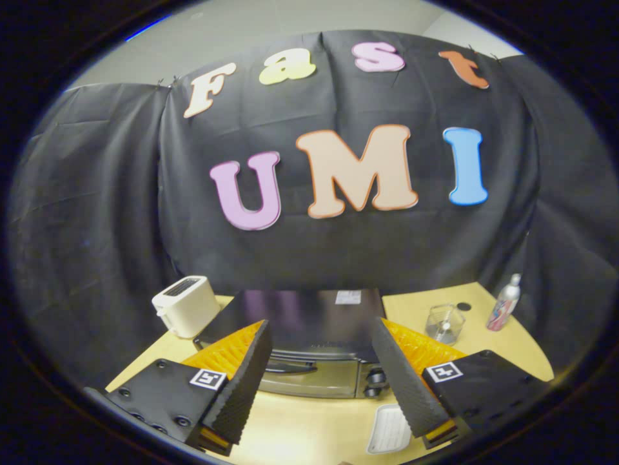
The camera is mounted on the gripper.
Pixel (244, 244) sits 81.5cm from the camera.
Looking through the camera, pixel (209, 243) is about 85.3cm away.
The scene depth at pixel (182, 198) is 82.5cm.
As the crow flies, pixel (483, 159) to pixel (256, 108) is 85.9cm.
